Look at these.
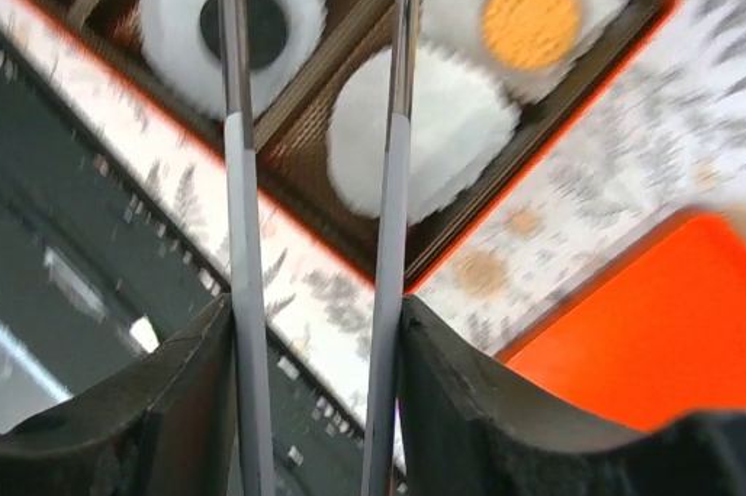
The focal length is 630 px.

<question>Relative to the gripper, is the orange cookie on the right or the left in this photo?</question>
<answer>Right.</answer>
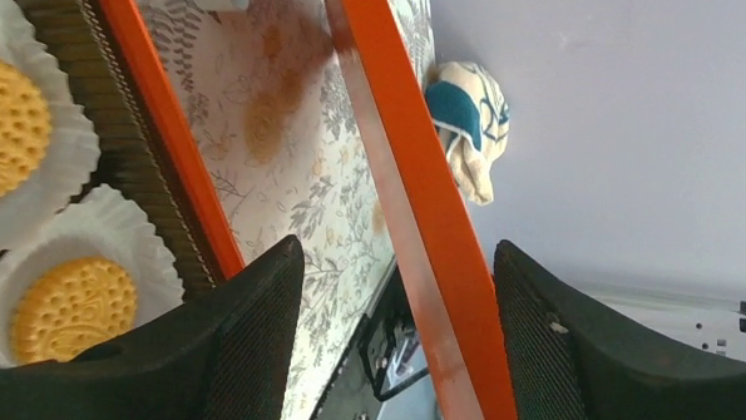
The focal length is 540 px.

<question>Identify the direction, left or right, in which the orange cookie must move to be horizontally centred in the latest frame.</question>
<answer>Right.</answer>
